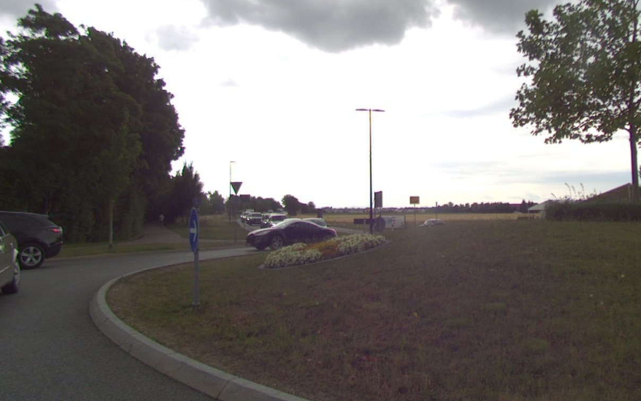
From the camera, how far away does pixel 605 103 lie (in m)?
11.6

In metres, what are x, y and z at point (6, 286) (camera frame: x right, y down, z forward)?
(-5.53, 1.47, 10.12)

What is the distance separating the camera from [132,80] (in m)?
38.1

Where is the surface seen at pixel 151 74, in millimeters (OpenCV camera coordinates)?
(-12586, -9239, 41465)

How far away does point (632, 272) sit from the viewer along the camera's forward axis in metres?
5.83

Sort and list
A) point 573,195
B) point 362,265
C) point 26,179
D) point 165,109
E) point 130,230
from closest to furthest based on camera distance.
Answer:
point 362,265 < point 573,195 < point 26,179 < point 130,230 < point 165,109

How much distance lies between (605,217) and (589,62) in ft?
11.7

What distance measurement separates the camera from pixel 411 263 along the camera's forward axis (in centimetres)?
780

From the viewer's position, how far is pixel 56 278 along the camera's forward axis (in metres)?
11.8

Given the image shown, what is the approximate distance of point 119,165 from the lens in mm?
24507

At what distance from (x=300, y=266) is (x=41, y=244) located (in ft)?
35.6

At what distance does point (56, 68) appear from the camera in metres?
28.4

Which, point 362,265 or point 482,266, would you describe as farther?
point 362,265

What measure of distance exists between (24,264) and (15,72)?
29548 millimetres

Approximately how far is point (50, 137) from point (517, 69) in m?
26.2

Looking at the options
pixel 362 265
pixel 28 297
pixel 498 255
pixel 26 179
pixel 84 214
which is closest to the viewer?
pixel 498 255

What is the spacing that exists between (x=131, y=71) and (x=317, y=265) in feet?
113

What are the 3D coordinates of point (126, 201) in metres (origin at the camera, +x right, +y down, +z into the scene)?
(-13.71, 0.07, 39.61)

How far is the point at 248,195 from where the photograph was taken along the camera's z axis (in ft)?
139

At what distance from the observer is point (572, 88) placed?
40.0 feet

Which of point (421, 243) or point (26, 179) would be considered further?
point (26, 179)

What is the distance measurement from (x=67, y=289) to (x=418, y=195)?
37.8 m

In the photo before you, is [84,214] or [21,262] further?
[84,214]
